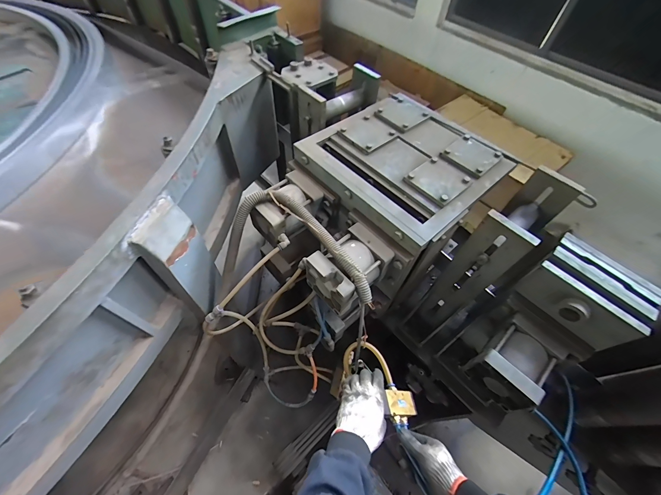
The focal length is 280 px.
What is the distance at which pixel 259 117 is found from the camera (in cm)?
104.4

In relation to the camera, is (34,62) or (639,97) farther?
(34,62)

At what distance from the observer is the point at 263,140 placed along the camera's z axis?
1121mm

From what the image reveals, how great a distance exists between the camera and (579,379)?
754mm

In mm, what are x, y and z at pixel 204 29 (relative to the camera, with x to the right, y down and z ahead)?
(-621, -1069, 1377)

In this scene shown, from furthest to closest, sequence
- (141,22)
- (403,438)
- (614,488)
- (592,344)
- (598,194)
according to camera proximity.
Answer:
(141,22), (598,194), (614,488), (592,344), (403,438)

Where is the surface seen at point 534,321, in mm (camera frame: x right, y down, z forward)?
(489, 177, 674)

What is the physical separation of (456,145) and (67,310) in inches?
37.85

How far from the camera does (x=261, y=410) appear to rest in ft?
4.715

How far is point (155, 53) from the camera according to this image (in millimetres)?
1525

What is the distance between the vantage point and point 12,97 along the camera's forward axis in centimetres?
131.7

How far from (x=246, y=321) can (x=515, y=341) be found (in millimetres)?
722

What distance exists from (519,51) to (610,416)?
1183 millimetres

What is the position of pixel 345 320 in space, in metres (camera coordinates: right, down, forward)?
(0.046, 0.220, 0.847)

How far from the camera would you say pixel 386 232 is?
72.0 cm

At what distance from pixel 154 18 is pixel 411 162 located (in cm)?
176.0

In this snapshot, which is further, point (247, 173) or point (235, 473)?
point (235, 473)

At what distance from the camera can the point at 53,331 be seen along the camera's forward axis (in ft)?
1.619

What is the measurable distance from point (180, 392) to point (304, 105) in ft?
3.388

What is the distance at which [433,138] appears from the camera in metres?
0.844

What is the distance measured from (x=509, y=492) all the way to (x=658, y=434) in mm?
874

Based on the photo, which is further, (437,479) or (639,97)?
(639,97)

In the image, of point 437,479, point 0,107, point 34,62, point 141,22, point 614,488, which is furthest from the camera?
point 141,22
